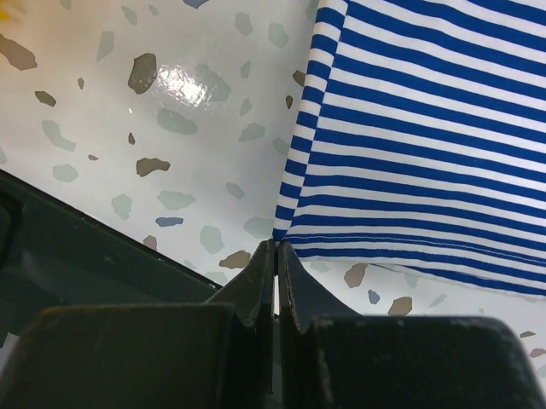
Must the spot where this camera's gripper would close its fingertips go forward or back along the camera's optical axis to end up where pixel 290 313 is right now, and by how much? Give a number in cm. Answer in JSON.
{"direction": "back", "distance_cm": 7.6}

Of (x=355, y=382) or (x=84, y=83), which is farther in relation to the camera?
(x=84, y=83)

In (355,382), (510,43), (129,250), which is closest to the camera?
(355,382)

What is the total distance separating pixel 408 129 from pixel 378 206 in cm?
4.3

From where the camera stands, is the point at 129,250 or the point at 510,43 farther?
the point at 129,250

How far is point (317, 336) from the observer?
0.107 feet

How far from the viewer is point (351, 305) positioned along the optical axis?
0.714 ft

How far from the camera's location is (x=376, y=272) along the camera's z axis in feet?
0.68

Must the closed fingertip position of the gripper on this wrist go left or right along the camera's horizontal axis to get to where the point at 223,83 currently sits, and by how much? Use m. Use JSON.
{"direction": "left", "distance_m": 0.026}

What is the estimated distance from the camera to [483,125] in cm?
16.6

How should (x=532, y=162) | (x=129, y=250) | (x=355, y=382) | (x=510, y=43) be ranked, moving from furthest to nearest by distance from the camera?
(x=129, y=250)
(x=532, y=162)
(x=510, y=43)
(x=355, y=382)

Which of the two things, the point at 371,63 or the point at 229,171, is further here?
the point at 229,171

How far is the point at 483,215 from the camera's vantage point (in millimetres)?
186

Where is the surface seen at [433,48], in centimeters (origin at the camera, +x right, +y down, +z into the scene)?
(7.1, -7.4, 15.2)

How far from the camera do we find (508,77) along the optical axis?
0.16 m

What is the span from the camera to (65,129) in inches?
6.87

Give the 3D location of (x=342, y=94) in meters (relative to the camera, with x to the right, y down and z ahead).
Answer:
(0.030, -0.055, 0.160)

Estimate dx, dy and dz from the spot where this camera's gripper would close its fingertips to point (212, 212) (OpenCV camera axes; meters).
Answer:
(-0.037, -0.016, 0.043)

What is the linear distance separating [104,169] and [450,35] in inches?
7.31

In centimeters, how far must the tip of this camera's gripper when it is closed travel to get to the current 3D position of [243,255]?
5.9

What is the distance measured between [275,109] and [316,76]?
1.04 inches

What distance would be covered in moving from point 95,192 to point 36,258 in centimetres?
6.1

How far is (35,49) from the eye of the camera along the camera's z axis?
15.9 centimetres

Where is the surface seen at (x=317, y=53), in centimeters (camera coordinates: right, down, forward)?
(1.7, -7.0, 15.0)

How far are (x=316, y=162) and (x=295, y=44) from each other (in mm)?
56

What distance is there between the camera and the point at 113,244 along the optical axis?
0.658 feet

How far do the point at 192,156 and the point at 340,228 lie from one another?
0.09m
